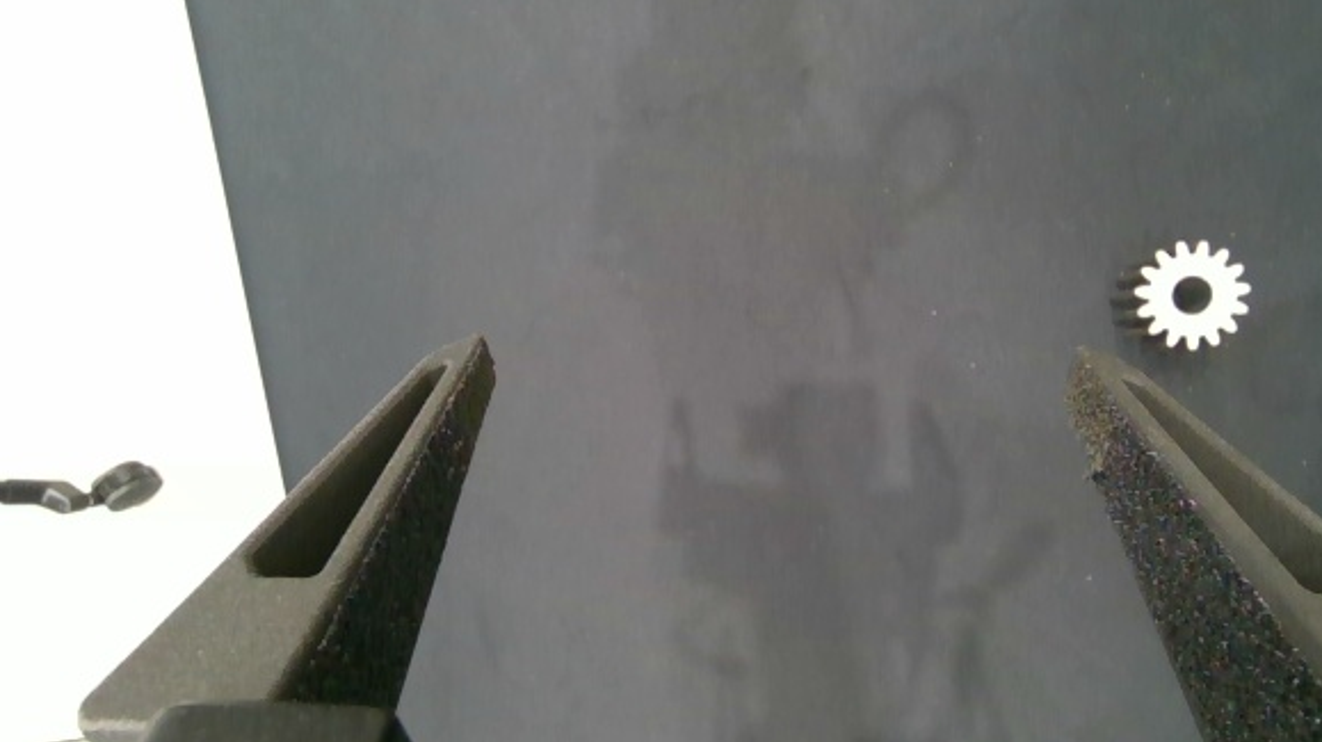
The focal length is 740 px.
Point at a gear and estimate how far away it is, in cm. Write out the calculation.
Position in the image: (1181, 293)
Edges: (1185, 243), (1185, 339)
Apparent size = 339 − 243 = 96 px
Real size ≈ 3.8 cm
Depth = focal length × real size ÷ apparent size = 740 × 3.8 ÷ 96 = 29.3 cm
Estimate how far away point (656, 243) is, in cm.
33.9
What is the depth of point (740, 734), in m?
0.34
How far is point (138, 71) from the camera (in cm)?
36.4
